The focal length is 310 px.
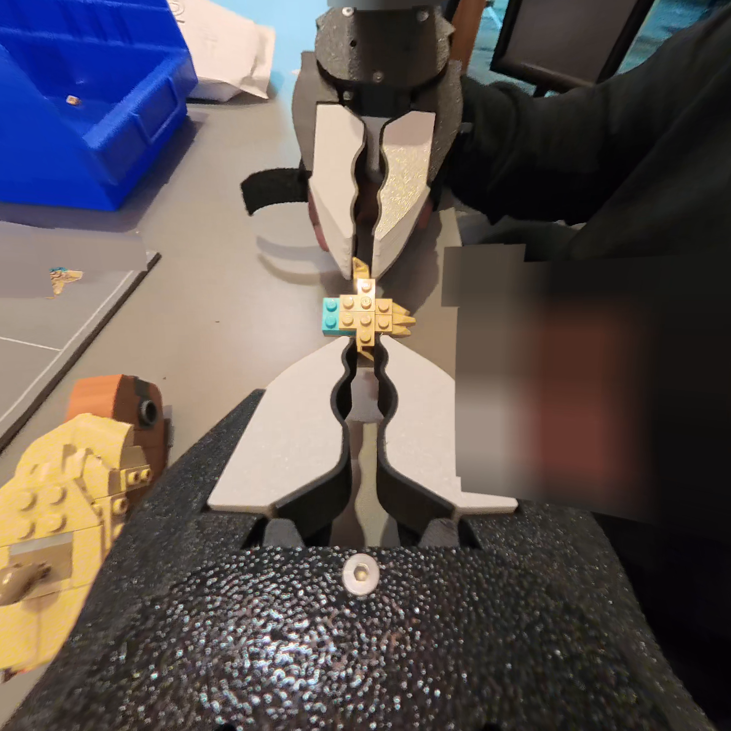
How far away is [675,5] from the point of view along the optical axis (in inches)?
134.65

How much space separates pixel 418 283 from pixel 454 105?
0.351 ft

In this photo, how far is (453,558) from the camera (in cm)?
5.1

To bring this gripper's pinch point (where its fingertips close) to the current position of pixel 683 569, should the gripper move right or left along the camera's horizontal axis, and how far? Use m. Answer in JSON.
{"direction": "right", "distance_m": 0.199}

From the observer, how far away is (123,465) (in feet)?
0.37

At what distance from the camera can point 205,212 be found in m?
0.26

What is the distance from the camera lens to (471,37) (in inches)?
45.77

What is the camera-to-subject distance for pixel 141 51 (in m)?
0.30

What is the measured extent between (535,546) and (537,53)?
34.85 inches

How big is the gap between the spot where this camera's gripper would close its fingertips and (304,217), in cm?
18.3

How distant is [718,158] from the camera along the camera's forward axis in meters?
0.20

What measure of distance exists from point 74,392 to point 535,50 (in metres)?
0.90

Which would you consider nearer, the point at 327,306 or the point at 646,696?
the point at 646,696

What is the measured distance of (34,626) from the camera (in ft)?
0.29

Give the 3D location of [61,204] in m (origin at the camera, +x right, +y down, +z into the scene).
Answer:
(-0.243, -0.129, 0.245)

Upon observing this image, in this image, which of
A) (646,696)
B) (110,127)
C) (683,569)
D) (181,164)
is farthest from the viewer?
(181,164)

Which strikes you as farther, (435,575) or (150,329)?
(150,329)

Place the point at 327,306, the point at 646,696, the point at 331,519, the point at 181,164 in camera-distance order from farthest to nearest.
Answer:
the point at 181,164, the point at 327,306, the point at 331,519, the point at 646,696

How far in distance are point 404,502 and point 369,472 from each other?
9.9cm

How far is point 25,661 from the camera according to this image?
8.7cm

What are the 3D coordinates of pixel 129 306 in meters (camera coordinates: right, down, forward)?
(-0.158, -0.040, 0.206)

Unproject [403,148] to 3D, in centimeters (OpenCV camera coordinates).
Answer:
(2.0, -11.6, 16.3)

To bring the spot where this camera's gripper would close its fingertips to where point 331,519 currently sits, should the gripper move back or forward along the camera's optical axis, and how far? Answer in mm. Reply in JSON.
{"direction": "back", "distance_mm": 67}

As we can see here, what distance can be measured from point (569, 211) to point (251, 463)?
1.336 ft

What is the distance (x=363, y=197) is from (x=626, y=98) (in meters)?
0.28

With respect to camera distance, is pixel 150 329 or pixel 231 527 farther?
pixel 150 329

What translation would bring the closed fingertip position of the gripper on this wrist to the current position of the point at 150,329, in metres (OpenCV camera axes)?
(-0.138, -0.012, 0.054)
